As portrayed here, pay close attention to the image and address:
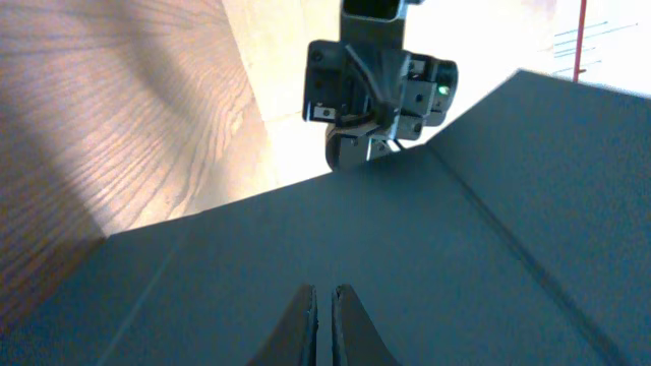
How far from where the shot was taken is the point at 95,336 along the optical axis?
16.1 centimetres

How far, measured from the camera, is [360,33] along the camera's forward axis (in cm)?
24.5

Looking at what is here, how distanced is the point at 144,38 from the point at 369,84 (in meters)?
0.33

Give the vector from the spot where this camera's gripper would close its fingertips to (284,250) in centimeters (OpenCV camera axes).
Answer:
(-2.2, 0.2, 8.1)

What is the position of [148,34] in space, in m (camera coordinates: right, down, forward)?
(-0.222, -0.185, 0.405)

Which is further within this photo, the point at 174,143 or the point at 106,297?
the point at 174,143

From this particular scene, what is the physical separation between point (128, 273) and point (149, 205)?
14.1 cm

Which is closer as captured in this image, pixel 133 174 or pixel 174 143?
pixel 133 174

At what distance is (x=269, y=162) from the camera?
2.839 feet

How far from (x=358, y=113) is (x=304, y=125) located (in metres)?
0.68

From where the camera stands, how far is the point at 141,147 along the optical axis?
342 millimetres

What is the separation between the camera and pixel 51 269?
0.22 m

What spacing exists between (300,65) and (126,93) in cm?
55.9

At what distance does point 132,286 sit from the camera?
0.19m

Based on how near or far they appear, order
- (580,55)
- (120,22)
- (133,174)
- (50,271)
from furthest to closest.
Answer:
(580,55)
(120,22)
(133,174)
(50,271)

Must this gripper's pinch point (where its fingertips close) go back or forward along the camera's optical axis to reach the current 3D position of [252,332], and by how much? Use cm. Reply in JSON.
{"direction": "forward", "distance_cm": 3.8}

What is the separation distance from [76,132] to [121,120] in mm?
60

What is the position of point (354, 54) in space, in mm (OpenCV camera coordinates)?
(19, -90, 229)

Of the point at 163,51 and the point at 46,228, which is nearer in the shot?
the point at 46,228

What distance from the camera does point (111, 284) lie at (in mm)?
202

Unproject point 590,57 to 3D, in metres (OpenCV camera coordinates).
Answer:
(2.308, -1.108, 2.870)

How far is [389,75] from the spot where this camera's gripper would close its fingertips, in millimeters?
160

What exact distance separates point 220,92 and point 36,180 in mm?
427

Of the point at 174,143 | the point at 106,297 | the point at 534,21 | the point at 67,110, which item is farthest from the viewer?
the point at 534,21

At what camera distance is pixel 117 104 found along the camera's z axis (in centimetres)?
31.9

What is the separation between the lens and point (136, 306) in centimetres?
17.4

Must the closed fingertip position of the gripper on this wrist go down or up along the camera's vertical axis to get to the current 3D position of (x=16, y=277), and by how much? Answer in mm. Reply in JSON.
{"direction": "down", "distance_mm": 22}
